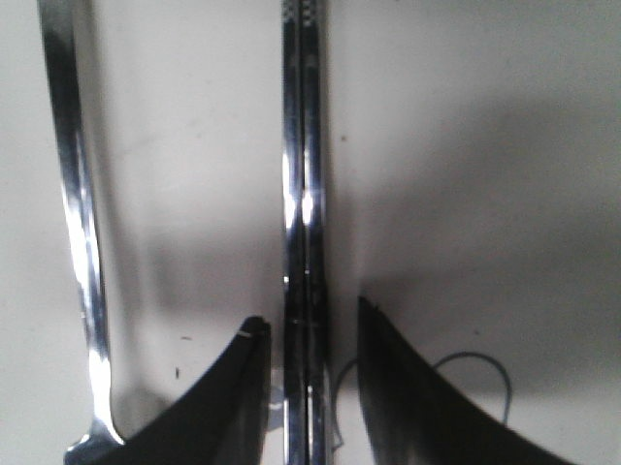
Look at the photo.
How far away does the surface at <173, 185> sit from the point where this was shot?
11.9 centimetres
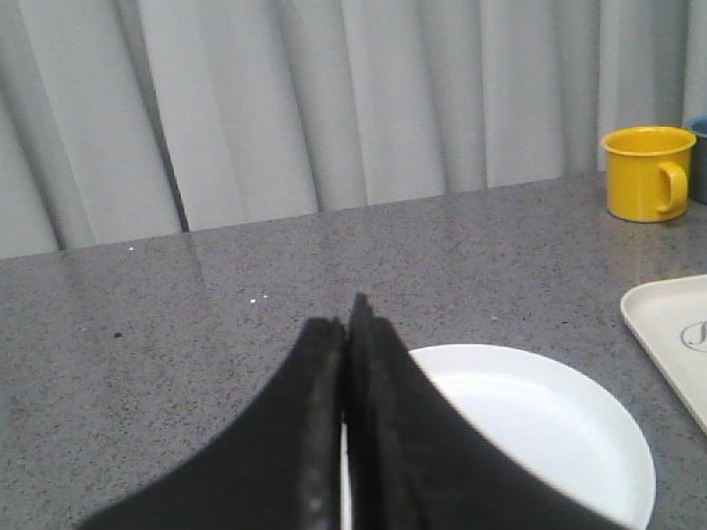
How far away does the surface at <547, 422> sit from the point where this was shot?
37.7 centimetres
